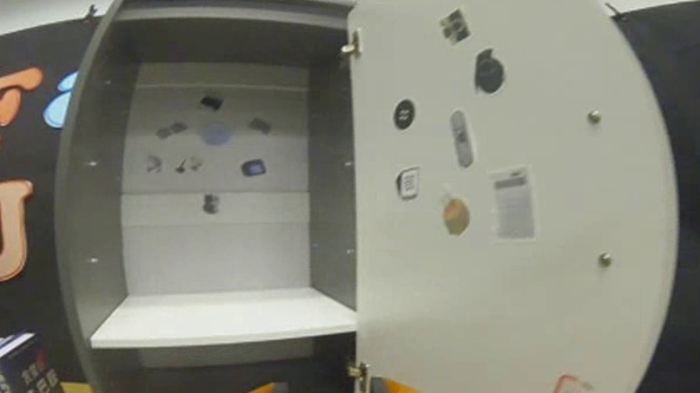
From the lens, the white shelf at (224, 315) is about 54.9cm away.
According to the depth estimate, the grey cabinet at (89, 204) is 44.9cm from the camera.
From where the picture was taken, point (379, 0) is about 46.9cm away.
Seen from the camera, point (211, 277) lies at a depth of 71.8cm.
